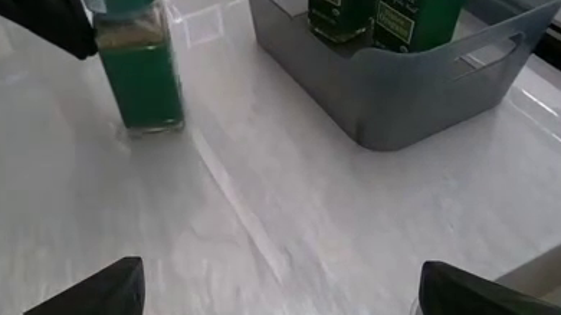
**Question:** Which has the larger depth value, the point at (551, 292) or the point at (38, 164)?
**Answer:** The point at (38, 164).

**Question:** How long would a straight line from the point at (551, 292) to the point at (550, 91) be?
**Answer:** Approx. 170 mm.

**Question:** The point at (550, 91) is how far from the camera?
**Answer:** Approx. 356 mm.

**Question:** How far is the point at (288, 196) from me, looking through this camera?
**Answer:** Approx. 292 mm.

